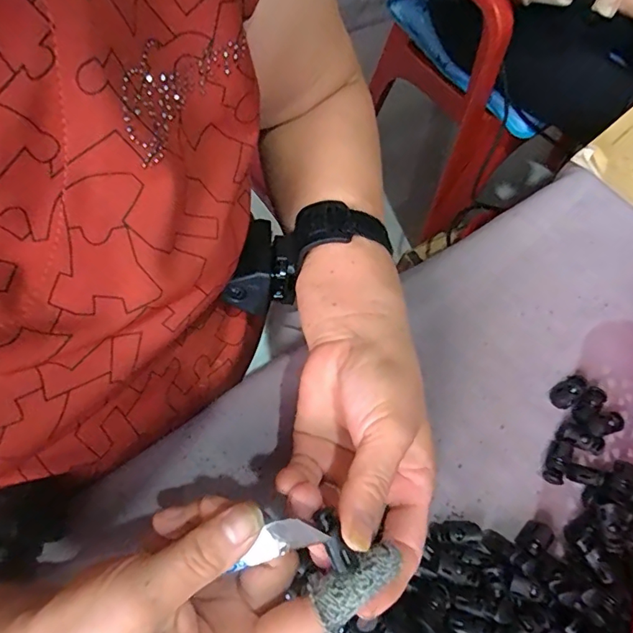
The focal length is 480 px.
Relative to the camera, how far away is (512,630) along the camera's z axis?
0.847 ft

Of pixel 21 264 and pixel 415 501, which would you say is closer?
pixel 21 264

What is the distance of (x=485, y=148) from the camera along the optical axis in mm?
775

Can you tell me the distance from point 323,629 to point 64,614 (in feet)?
0.338

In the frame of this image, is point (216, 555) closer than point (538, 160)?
Yes

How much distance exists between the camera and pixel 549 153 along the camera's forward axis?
1130 millimetres

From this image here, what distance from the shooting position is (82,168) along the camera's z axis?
184 millimetres

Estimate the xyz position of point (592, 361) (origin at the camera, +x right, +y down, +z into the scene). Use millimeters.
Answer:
(201, 33, 349)

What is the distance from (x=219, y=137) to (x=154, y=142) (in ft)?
0.141

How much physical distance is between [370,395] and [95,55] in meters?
0.177

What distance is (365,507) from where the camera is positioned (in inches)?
8.36

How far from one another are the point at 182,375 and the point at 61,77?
0.181 m

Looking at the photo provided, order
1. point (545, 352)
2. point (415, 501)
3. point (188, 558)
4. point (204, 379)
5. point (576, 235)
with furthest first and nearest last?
point (576, 235) > point (545, 352) > point (204, 379) > point (415, 501) > point (188, 558)

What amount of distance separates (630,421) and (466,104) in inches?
23.63

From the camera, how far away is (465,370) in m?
0.338

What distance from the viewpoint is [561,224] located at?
39.5 centimetres

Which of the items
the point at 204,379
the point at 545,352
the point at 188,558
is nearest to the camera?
the point at 188,558

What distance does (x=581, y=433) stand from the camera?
0.319m

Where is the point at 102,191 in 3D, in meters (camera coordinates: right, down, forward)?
(-0.086, -0.050, 0.191)

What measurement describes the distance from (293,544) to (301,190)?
0.208 meters

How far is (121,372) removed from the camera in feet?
0.735

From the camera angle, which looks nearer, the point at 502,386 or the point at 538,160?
the point at 502,386

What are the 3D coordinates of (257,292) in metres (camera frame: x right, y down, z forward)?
(-0.036, -0.015, 0.292)
